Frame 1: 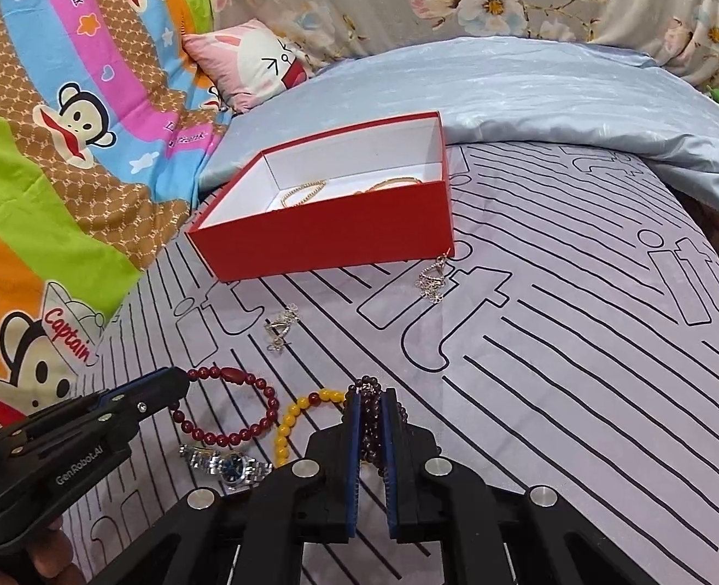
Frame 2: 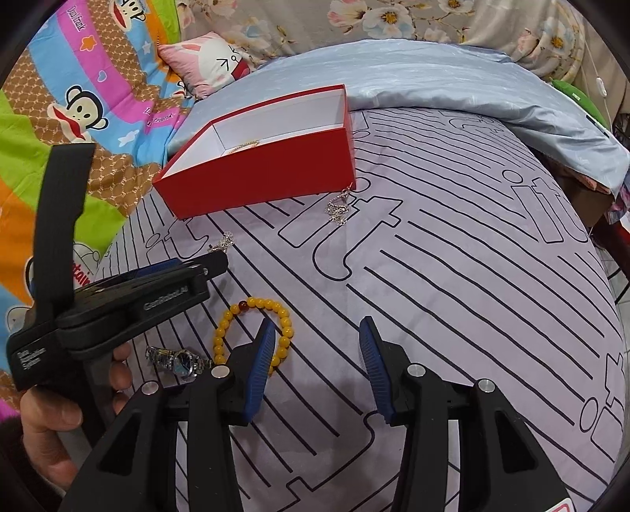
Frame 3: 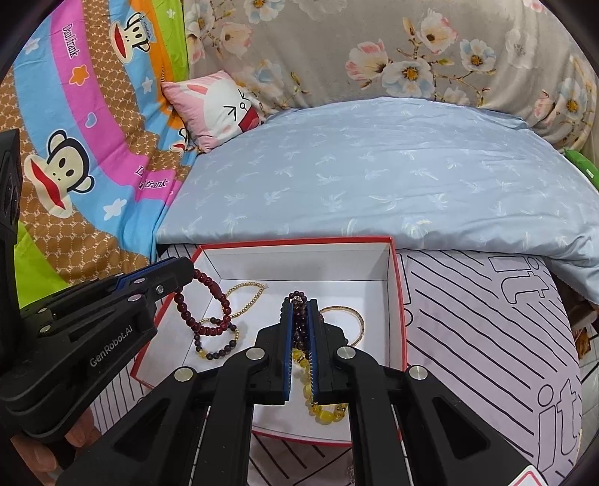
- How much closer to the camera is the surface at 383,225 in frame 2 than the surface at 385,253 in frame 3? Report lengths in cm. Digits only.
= 3.6
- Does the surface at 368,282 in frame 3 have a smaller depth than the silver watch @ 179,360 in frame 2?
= Nope
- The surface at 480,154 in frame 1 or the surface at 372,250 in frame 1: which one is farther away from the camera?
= surface at 480,154 in frame 1
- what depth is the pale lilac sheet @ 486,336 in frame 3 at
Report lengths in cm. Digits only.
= 16.6
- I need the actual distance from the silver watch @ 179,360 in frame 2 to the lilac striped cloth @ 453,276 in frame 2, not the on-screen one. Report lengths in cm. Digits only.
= 21.1
